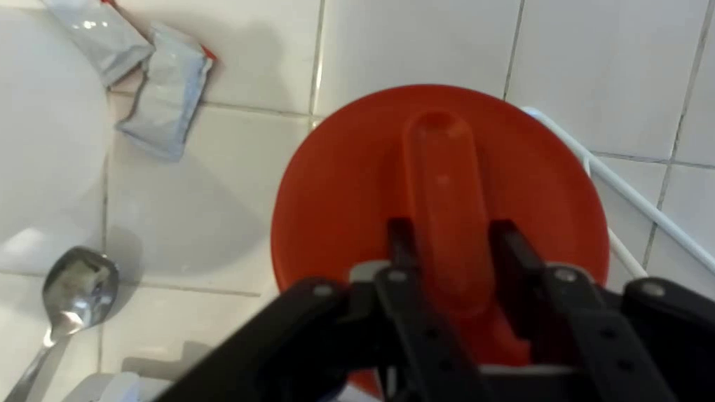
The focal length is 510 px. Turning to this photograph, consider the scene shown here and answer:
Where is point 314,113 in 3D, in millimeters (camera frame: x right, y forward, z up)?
(-25, 294, 51)

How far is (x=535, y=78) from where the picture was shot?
29.6 centimetres

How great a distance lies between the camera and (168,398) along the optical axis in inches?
3.44

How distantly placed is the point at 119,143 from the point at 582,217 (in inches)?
9.61

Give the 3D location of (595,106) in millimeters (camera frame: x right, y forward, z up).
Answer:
(140, 302, 56)

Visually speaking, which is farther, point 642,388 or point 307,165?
point 307,165

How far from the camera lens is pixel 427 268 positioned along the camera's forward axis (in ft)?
0.513

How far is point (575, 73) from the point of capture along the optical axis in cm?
29.7

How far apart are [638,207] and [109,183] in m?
0.317

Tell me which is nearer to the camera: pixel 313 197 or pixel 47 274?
pixel 313 197

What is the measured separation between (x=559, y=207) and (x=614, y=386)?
10.5 centimetres

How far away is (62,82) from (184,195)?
0.087m

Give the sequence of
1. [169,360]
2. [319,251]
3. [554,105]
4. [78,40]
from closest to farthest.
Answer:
[319,251] < [78,40] < [554,105] < [169,360]

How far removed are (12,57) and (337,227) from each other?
0.518 ft

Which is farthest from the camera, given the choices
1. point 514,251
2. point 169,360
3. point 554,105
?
point 169,360

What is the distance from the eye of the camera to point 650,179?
314 millimetres

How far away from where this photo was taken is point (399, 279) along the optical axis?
126mm

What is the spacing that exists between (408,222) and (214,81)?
17.4 cm

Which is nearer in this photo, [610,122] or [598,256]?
[598,256]

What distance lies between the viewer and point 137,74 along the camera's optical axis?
0.282m

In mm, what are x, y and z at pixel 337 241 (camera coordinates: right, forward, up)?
(-7, 169, -13)

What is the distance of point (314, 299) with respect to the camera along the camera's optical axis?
116mm

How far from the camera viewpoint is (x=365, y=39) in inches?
11.29
